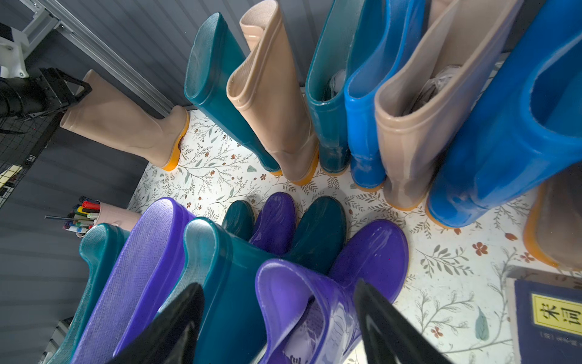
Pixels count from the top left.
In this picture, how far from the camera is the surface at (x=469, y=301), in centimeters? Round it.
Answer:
I'd estimate 27 centimeters.
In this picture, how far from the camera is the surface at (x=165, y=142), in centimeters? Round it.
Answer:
I'd estimate 63 centimeters.
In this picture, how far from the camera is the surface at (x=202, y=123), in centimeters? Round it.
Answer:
I'd estimate 69 centimeters.
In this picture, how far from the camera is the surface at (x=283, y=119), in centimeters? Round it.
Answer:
I'd estimate 29 centimeters.
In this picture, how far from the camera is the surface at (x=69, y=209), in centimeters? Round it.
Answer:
I'd estimate 60 centimeters.
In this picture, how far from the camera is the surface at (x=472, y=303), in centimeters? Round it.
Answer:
I'd estimate 27 centimeters.
